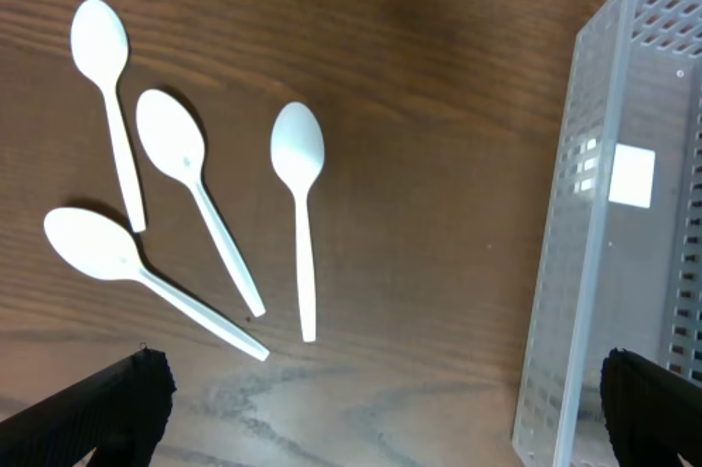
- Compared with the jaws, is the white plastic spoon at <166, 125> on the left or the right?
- Left.
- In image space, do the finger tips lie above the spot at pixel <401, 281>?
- No.
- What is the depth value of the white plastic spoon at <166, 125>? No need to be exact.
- 12 in.
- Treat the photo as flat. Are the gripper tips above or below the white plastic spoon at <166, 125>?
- Below.
